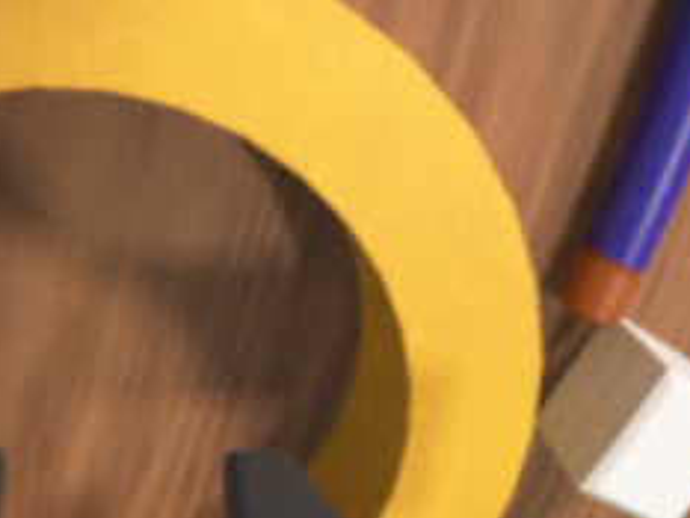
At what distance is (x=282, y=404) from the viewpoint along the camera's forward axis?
0.117m

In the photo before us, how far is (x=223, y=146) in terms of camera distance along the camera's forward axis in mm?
103

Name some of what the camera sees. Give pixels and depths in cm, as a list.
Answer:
- block [641, 424]: 10.7 cm

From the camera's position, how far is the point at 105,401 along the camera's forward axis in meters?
0.112

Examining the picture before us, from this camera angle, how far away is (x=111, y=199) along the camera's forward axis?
0.102 meters

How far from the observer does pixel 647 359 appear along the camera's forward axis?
0.362 ft

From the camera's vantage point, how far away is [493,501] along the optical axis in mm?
100
